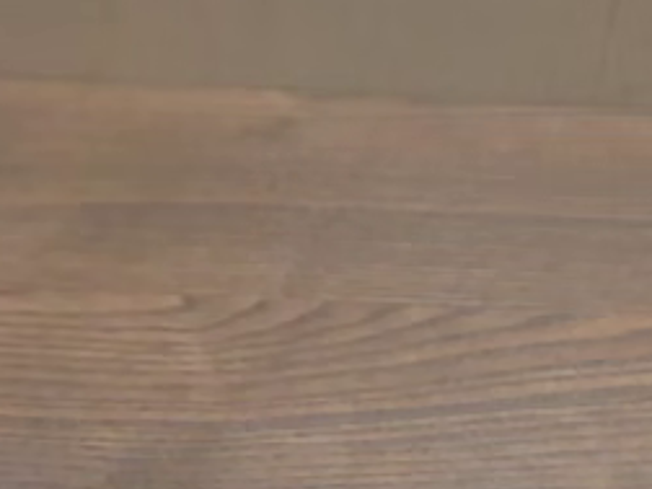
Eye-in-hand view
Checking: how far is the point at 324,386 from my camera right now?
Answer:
~14.0in.
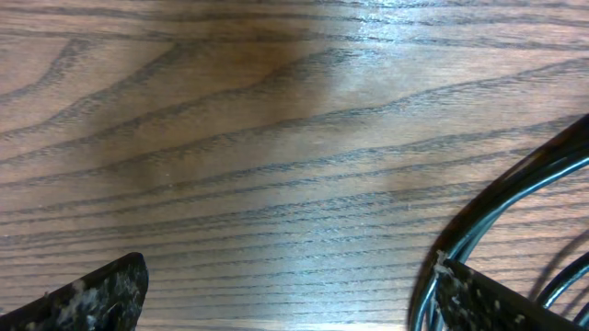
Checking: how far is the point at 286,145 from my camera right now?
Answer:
~4.2in.
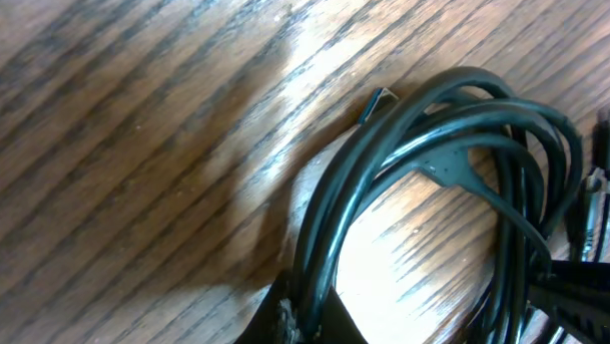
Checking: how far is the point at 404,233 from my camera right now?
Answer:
~4.4in.
